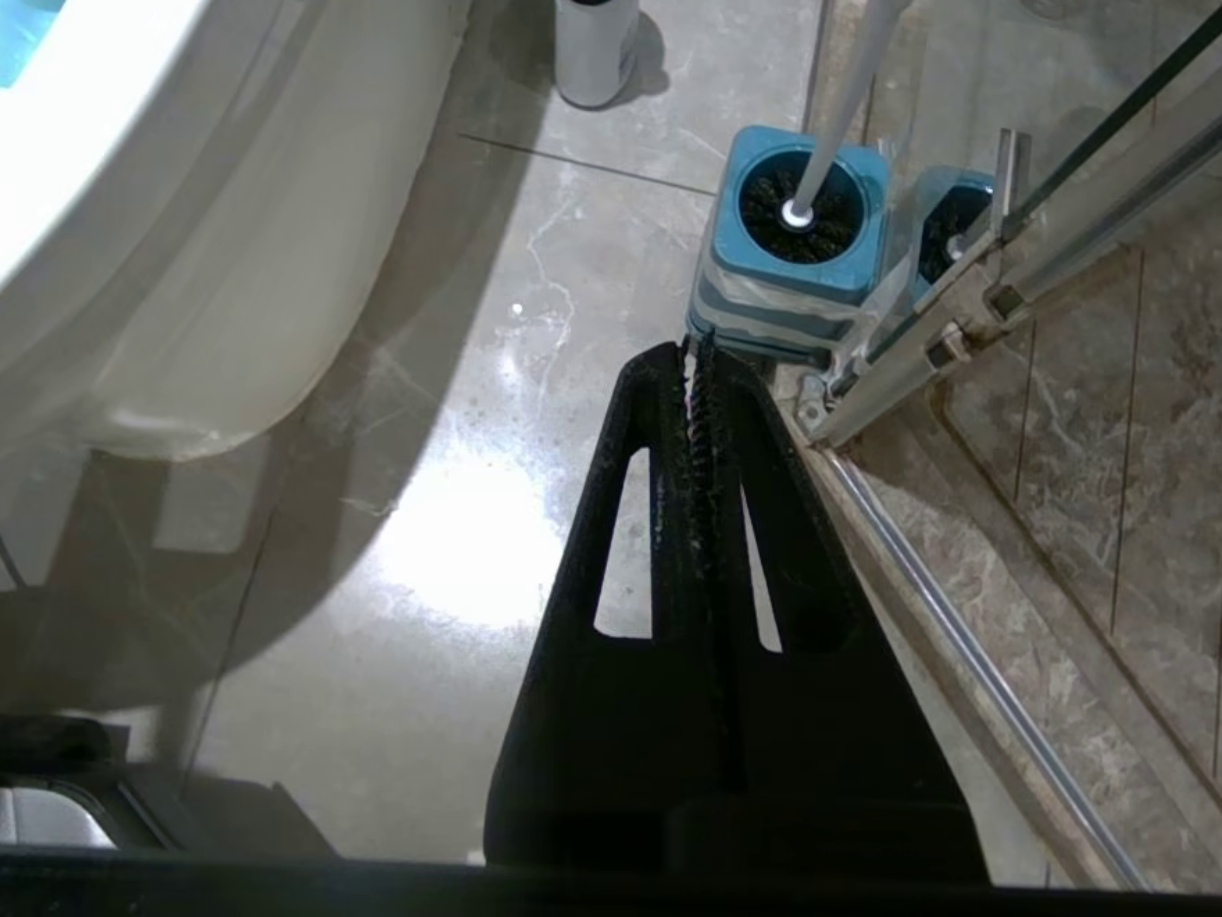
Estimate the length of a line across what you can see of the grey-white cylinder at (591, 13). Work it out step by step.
Real span ≈ 6.3 cm
Edges: (554, 13), (639, 13)
Apparent span = 639 − 554 = 85 px
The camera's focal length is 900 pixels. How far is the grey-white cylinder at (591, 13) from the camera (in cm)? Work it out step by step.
Distance = focal length × real span / apparent span = 900 × 6.3 / 85 = 66.7 cm
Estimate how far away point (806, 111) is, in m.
0.78
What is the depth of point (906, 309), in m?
0.49
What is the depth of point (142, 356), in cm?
43.3
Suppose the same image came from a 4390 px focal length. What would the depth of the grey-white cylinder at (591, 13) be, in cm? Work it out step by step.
Distance = focal length × real span / apparent span = 4390 × 6.3 / 85 = 325.4 cm
